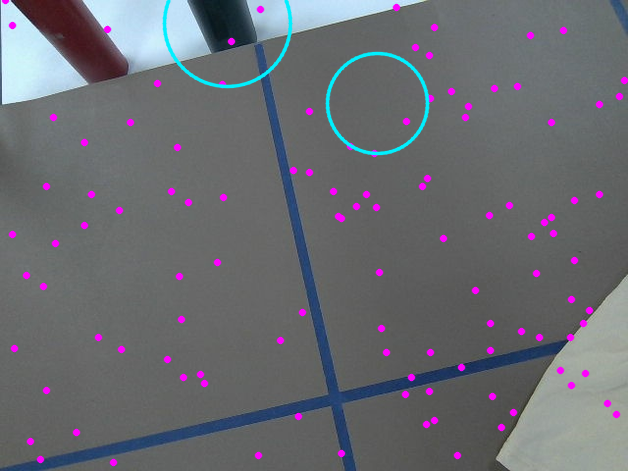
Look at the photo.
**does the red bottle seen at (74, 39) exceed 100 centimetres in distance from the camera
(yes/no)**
no

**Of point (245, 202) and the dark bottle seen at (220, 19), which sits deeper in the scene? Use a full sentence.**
Ranking point (245, 202) and the dark bottle seen at (220, 19) by depth, the farther comes out as the dark bottle seen at (220, 19).

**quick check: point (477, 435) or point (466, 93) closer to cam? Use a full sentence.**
Of point (477, 435) and point (466, 93), nearest the camera position is point (477, 435).

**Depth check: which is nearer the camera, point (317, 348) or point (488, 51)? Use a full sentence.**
Point (317, 348) and point (488, 51) differ in depth, and the closer of them is point (317, 348).

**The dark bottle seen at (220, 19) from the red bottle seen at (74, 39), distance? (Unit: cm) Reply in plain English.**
Straight-line distance, the dark bottle seen at (220, 19) to the red bottle seen at (74, 39): 18.3 centimetres.

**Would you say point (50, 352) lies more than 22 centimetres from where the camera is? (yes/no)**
yes

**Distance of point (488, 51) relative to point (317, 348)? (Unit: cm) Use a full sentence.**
Point (488, 51) lies at a distance from point (317, 348) of about 36.7 centimetres.

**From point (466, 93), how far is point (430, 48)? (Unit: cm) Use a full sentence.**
The distance of point (466, 93) from point (430, 48) is about 6.8 centimetres.

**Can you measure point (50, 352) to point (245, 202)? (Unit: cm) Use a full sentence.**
The Euclidean distance from point (50, 352) to point (245, 202) measures 24.2 centimetres.

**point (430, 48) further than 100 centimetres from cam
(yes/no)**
no

